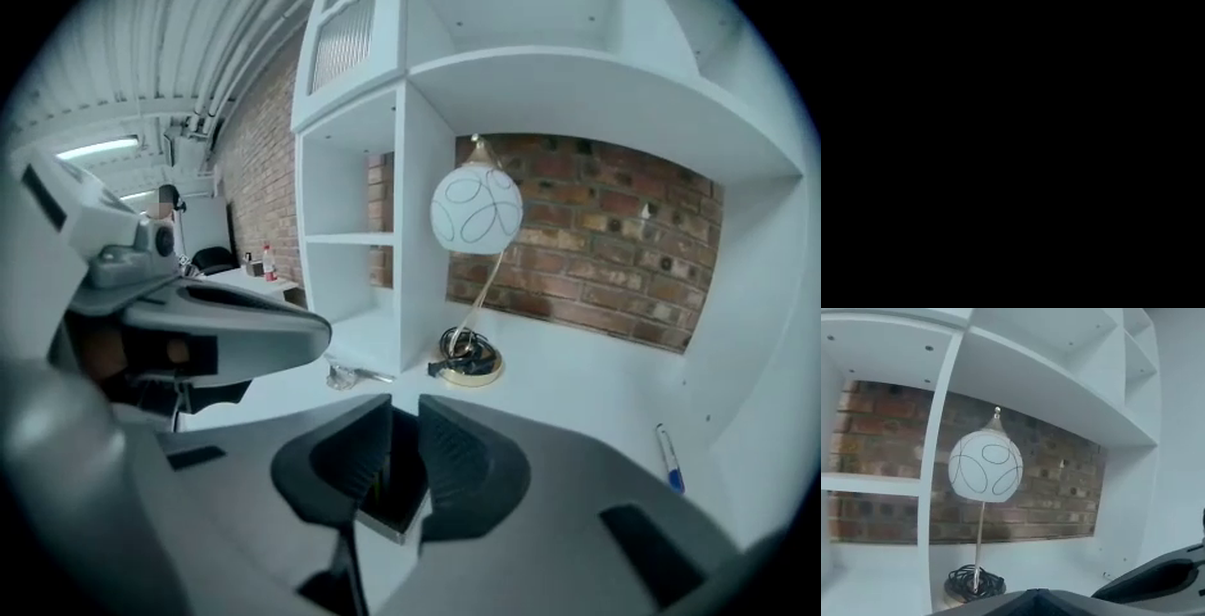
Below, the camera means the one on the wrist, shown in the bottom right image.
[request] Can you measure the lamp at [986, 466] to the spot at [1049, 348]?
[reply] Roughly 59.1 cm
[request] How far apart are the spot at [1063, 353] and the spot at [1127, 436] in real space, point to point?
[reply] Roughly 40.7 cm
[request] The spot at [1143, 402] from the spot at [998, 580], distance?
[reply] Roughly 81.8 cm
